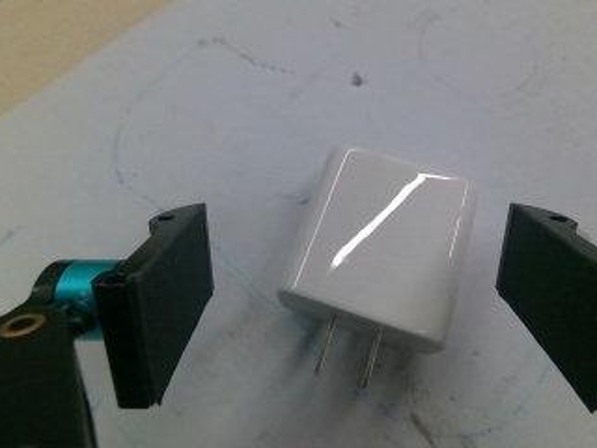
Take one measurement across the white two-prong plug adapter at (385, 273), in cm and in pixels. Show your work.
Real span: about 4.4 cm
Opposite edges: (293, 248), (453, 293)
Span in the image = sqrt((453 - 293)^2 + (293 - 248)^2) = 166 px
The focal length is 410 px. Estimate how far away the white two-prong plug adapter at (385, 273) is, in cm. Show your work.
Depth = focal length * real span / span in the image = 410 * 4.4 / 166 = 10.9 cm
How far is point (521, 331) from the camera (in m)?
0.126
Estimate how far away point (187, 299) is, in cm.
8.9
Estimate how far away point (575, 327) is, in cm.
7.7
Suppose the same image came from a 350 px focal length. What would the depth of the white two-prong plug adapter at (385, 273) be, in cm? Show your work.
Depth = focal length * real span / span in the image = 350 * 4.4 / 166 = 9.3 cm
